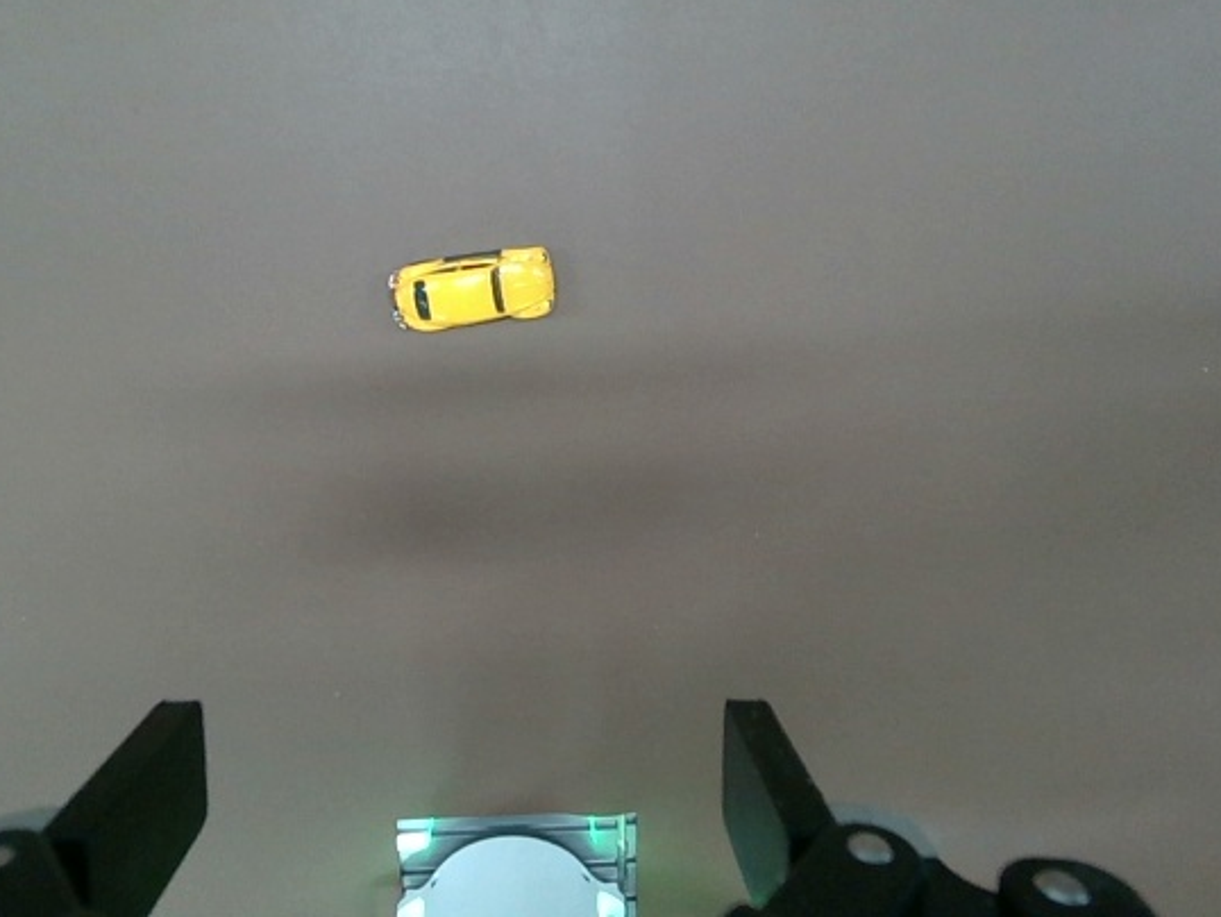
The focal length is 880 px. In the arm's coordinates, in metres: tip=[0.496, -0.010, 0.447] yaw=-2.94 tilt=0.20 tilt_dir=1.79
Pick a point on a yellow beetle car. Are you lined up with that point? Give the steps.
Yellow beetle car: pixel (457, 291)
Spot straight below the gripper: (503, 292)
Offset right in the image ~ -0.029 m
Offset up in the image ~ 0.002 m
Image right, in the arm's axes = (cos(yaw), sin(yaw)) = (cos(-2.94), sin(-2.94)) = (-0.980, -0.200)
Image up, in the arm's axes = (-sin(yaw), cos(yaw)) = (0.200, -0.980)
Move = offset right * image right + offset up * image up = -0.029 * (-0.980, -0.200) + 0.002 * (0.200, -0.980) = (0.029, 0.004) m
Goal = tip + move = (0.496, -0.010) + (0.029, 0.004) = (0.525, -0.006) m
Distance to move = sqrt(0.029**2 + 0.004**2) = 0.029 m
Lined up (within 0.02 m)? 0.029 >= 0.02, so no
